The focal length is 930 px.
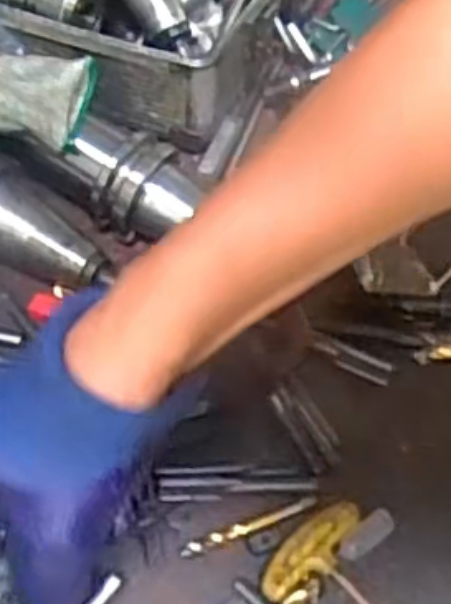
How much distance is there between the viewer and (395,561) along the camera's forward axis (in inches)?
18.24

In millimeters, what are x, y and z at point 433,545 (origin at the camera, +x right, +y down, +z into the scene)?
(100, 114, 467)

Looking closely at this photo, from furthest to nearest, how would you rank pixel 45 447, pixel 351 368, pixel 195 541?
pixel 351 368
pixel 195 541
pixel 45 447

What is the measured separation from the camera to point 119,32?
0.601m

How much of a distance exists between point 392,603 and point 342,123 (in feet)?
0.759

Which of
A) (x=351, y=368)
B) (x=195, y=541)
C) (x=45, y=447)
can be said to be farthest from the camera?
(x=351, y=368)

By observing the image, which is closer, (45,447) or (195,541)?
(45,447)

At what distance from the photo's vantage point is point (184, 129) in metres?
0.572

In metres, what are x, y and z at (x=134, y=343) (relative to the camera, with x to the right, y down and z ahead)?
(-0.033, 0.014, 0.348)

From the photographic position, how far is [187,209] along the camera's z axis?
1.707 ft

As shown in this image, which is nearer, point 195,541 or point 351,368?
point 195,541

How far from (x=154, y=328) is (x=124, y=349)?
1.3 cm

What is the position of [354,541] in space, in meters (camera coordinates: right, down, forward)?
(0.061, 0.110, 0.459)

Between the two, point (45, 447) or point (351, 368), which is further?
point (351, 368)

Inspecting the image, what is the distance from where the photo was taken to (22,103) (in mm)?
490

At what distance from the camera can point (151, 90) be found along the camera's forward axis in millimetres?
558

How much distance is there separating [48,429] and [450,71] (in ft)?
0.651

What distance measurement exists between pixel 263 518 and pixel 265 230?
17.0 centimetres

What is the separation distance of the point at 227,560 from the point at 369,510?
0.074 metres

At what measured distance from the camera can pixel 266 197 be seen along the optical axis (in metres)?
0.347

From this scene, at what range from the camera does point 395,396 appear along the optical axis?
1.653 feet

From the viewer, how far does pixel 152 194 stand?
0.517 meters

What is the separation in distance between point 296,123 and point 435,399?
20.9 cm
